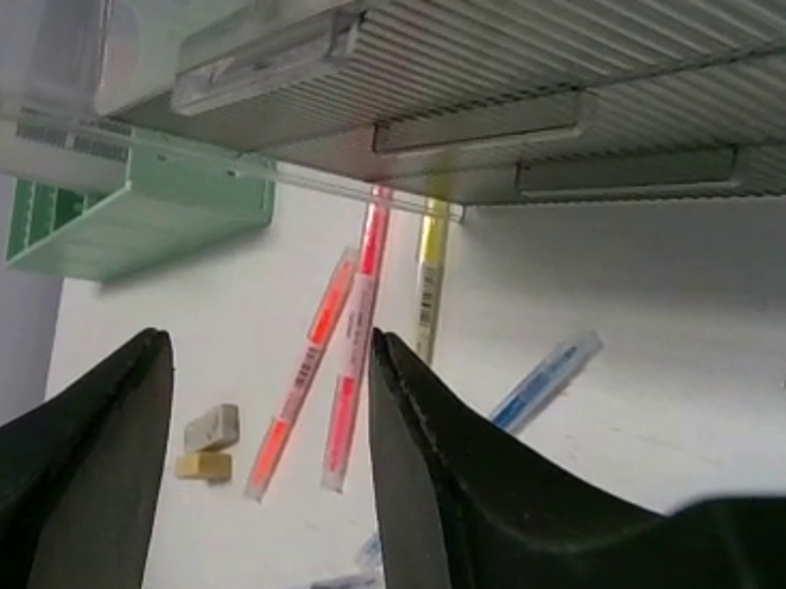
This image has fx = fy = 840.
[request] the blue pen near (540,386) less than 8 cm from the end effector fingertips
(Y/N)
[reply] N
